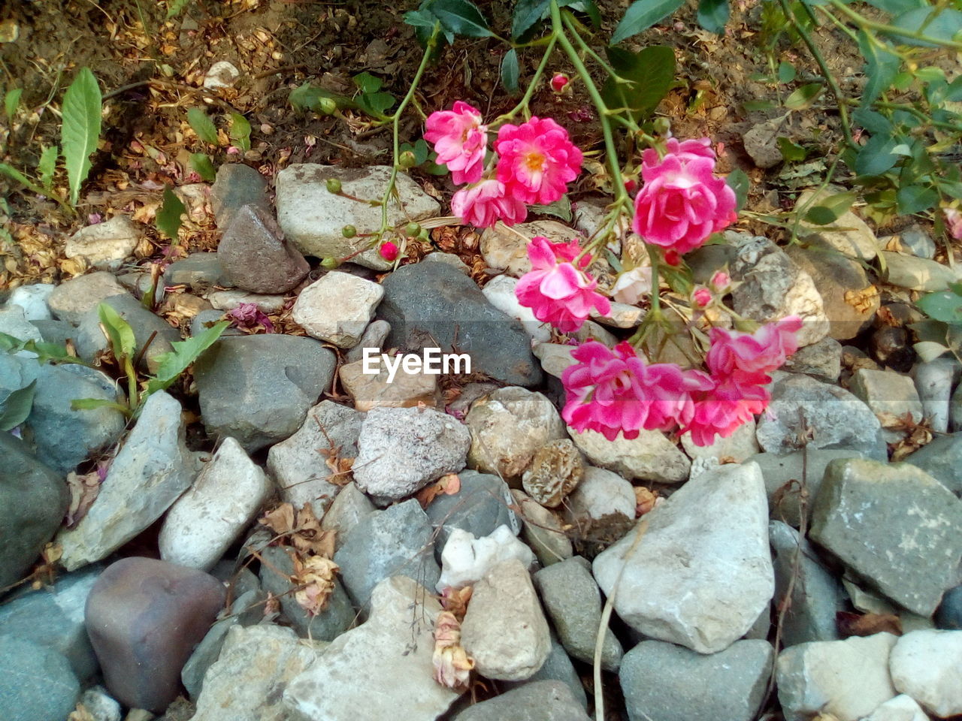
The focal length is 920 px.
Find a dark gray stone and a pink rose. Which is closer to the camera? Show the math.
Dark gray stone: at (455, 321), depth ≈ 54.1 cm
Pink rose: at (559, 285), depth ≈ 37.1 cm
Comparison: 37.1 < 54.1
Closer to the camera: pink rose
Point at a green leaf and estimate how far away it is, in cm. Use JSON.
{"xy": [80, 129], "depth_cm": 60.6}
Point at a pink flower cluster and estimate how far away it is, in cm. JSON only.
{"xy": [673, 387], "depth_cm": 36.3}
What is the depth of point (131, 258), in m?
0.610
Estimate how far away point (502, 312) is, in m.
0.554
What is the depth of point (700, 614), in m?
0.399
